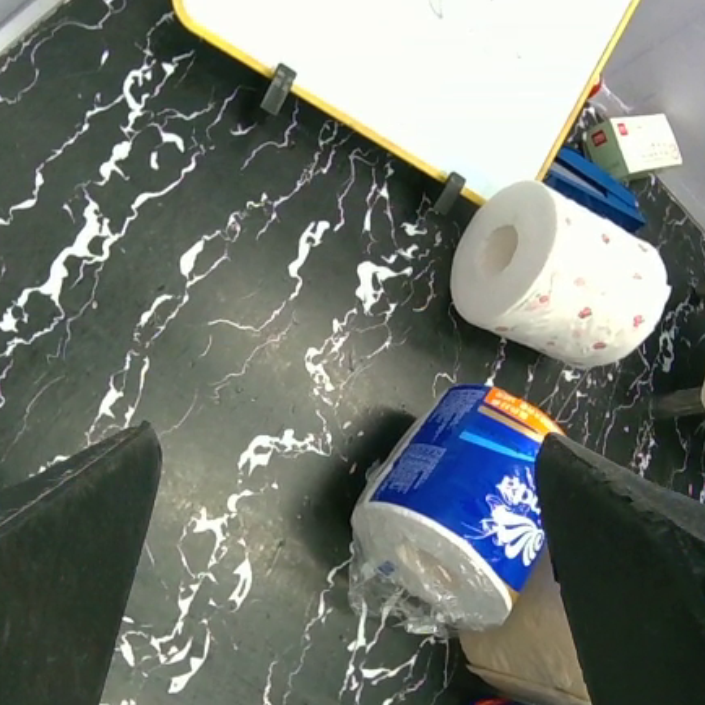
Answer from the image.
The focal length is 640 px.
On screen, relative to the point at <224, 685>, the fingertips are higher.
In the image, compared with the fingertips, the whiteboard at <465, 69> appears higher.
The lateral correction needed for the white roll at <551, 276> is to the right.
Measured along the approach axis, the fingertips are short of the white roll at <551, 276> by 22.6cm.
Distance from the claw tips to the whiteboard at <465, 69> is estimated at 38.7cm.
